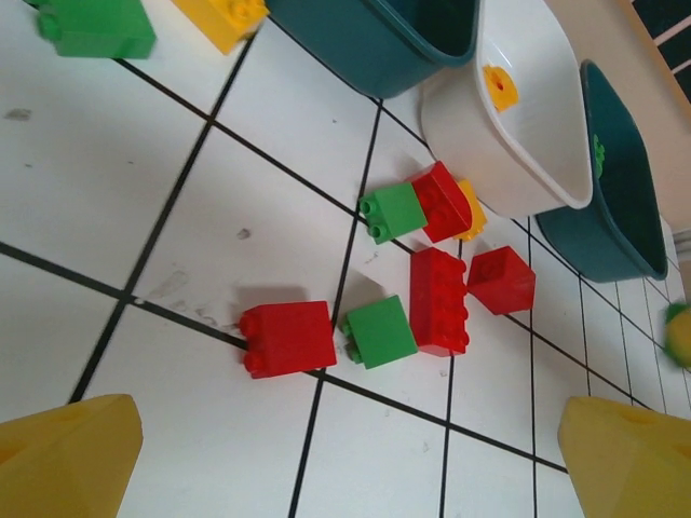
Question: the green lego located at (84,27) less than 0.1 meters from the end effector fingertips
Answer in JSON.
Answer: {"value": false}

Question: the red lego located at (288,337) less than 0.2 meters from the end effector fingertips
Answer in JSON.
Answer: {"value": true}

